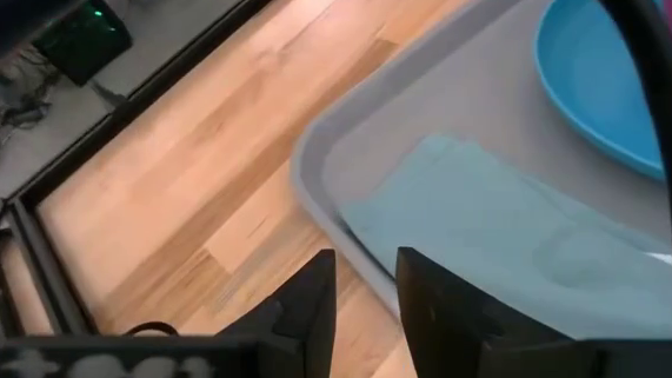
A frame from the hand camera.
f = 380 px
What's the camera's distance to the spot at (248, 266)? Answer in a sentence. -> Along the camera's viewing axis, the spot at (248, 266) is 29.5 cm out.
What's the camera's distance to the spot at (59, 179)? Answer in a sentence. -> Along the camera's viewing axis, the spot at (59, 179) is 43.2 cm out.
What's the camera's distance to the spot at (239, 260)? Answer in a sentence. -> Along the camera's viewing axis, the spot at (239, 260) is 30.1 cm out.
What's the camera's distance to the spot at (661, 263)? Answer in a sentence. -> Along the camera's viewing axis, the spot at (661, 263) is 20.0 cm out.
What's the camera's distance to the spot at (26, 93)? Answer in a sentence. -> Along the camera's viewing axis, the spot at (26, 93) is 263.2 cm out.
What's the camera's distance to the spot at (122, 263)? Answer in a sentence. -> Along the camera's viewing axis, the spot at (122, 263) is 33.9 cm out.
